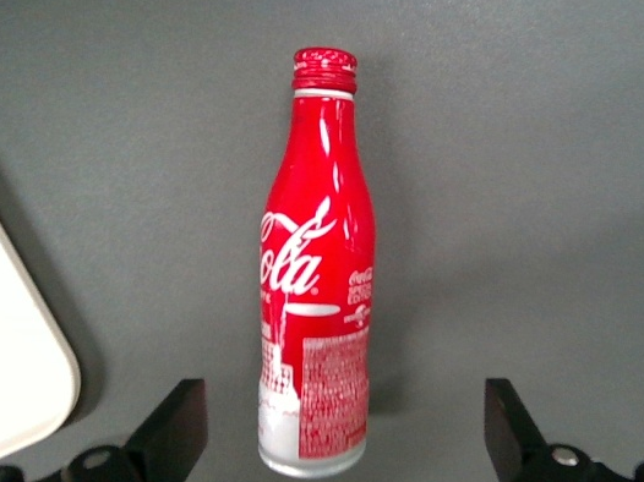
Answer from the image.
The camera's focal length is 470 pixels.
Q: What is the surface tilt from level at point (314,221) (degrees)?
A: Roughly 10 degrees
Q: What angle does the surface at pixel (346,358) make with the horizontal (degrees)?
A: Roughly 39 degrees
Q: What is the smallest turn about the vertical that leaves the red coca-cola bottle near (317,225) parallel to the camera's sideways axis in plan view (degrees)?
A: Roughly 88 degrees
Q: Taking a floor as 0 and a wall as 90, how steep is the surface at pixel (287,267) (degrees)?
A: Roughly 18 degrees
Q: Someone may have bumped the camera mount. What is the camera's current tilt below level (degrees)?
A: Roughly 81 degrees
